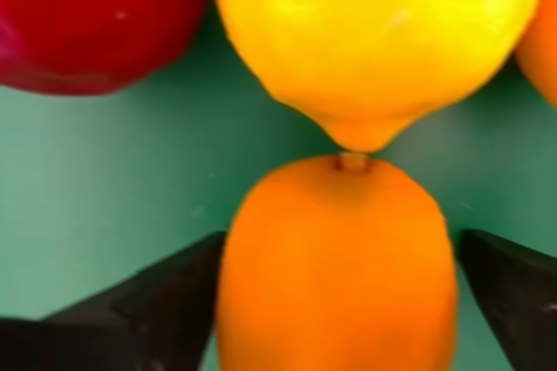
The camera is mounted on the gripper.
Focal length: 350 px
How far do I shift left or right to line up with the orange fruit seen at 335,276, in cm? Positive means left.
+0.5
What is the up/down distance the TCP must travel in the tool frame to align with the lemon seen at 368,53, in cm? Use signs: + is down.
-5.7
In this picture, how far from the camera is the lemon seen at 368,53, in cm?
5.8
